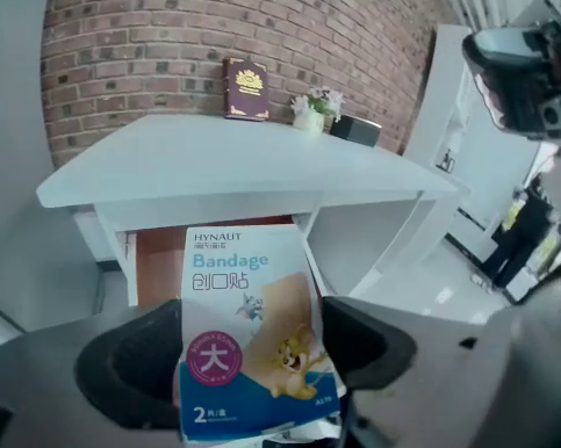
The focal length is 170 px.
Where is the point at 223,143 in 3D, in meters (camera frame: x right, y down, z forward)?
(-0.099, -0.145, 0.280)

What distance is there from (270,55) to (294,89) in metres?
0.18

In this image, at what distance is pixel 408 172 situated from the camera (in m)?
0.55

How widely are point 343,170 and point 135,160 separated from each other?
0.34m

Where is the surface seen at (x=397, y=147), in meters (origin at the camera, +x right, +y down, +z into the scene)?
(1.018, -0.621, 1.300)

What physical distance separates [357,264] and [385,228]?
0.24 m

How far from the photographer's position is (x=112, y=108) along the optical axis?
1.148 feet

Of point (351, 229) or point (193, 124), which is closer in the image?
point (193, 124)

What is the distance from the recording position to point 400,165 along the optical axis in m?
0.60

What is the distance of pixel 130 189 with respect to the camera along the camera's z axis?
0.12 m

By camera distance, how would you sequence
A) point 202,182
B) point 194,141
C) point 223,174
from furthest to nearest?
1. point 194,141
2. point 223,174
3. point 202,182

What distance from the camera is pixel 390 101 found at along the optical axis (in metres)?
0.94

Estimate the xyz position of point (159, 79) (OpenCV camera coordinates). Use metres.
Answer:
(-0.390, -0.488, 0.384)

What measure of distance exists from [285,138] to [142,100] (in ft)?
1.71

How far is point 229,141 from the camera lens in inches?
11.71

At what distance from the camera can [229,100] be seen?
1.514 ft

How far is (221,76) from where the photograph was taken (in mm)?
479

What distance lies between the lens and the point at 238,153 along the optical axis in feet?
0.82

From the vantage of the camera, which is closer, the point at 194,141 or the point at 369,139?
the point at 194,141

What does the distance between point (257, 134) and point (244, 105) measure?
205 millimetres

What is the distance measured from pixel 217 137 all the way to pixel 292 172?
17.9 cm

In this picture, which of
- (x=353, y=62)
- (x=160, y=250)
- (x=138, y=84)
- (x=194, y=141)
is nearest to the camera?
(x=194, y=141)
